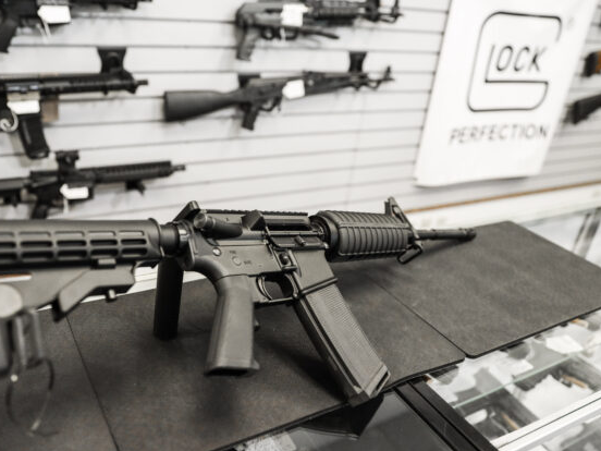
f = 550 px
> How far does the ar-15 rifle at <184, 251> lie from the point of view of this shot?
It's 66 cm away.
